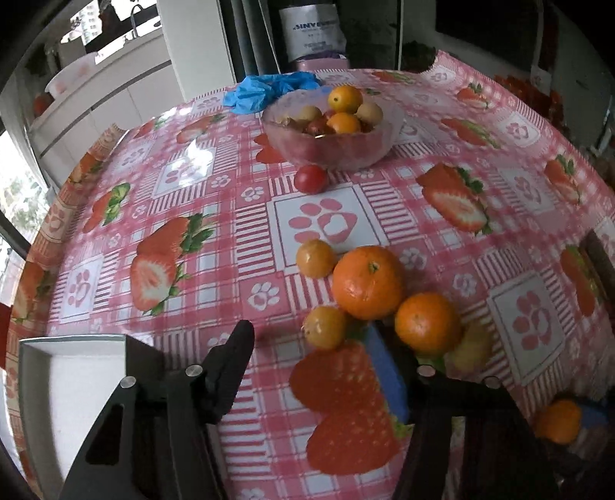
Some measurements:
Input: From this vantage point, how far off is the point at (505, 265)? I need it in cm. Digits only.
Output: 13.5
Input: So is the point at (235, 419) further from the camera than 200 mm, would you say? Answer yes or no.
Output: no
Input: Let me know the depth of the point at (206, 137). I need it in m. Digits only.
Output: 0.263
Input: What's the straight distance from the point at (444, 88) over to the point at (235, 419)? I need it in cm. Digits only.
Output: 60.9
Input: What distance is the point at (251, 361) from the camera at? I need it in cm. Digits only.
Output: 12.0
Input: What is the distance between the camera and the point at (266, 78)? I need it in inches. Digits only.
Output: 12.2
